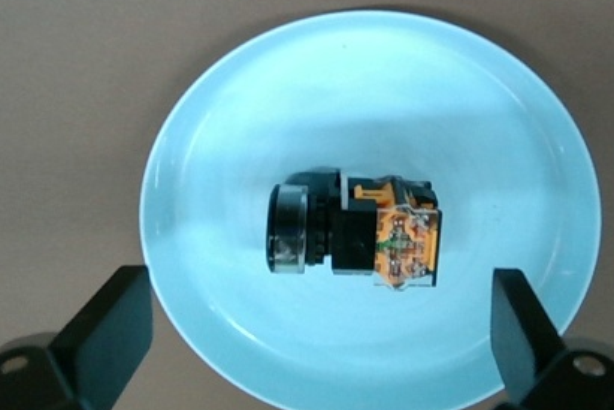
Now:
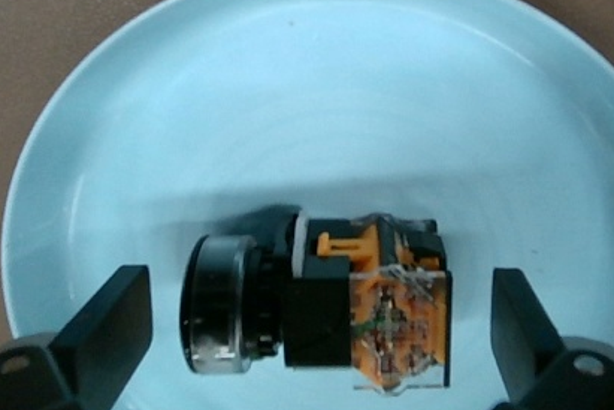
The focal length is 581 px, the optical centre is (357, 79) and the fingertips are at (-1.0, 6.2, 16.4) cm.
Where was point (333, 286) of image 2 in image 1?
[366, 216]
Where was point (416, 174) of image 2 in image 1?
[417, 148]
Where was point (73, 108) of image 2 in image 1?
[194, 100]
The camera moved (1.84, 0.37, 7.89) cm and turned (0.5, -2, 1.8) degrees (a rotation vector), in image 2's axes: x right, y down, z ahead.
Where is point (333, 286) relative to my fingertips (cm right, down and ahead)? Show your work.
Same point in image 1: (366, 216)
Lens distortion: small
Without the rotation = (366, 216) rotated by (-0.5, 2, -1.8) degrees = (391, 221)
Parallax in y = 221 - 286 = -65 px
Pixels from centre = 221 - 79 = 142 px
Depth = (focal length * move down - pixels from centre * move ahead) / parallax = (581 * 0.37 - 142 * 7.89) / (-65) = (214.97 - 1120.38) / (-65) = -905.41 / (-65) = 13.9 cm
Right of the camera = (x - centre x) * depth / focal length = (333 - 357) * 13.9 / 581 = -0.6 cm
Down from the camera = (y - centre y) * depth / focal length = (286 - 79) * 13.9 / 581 = 5.0 cm
From the fingertips = (right, down, depth) - fingertips = (-0.6, 5.0, 13.9) - (-1.0, 6.2, 16.4) = (0.4, -1.2, -2.5) cm
Would closing now pinch that exact spot? maybe
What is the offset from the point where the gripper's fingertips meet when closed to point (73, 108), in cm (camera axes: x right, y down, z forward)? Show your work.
Same point in image 1: (194, 100)
Lens distortion: small
Without the rotation = (194, 100) rotated by (-0.5, 2, -1.8) degrees = (216, 110)
Parallax in x = 216 - 73 = 143 px
Pixels from centre = 216 - 357 = -141 px
Depth = (focal length * move right - pixels from centre * move ahead) / parallax = (581 * 1.84 - (-141) * 7.89) / 143 = (1069.04 - (-1112.49)) / 143 = 2181.53 / 143 = 15.3 cm
Right of the camera = (x - centre x) * depth / focal length = (73 - 357) * 15.3 / 581 = -7.5 cm
Down from the camera = (y - centre y) * depth / focal length = (108 - 79) * 15.3 / 581 = 0.8 cm
From the fingertips = (right, down, depth) - fingertips = (-7.5, 0.8, 15.3) - (-1.0, 6.2, 16.4) = (-6.5, -5.4, -1.1) cm
Would closing now pinch that exact spot? no
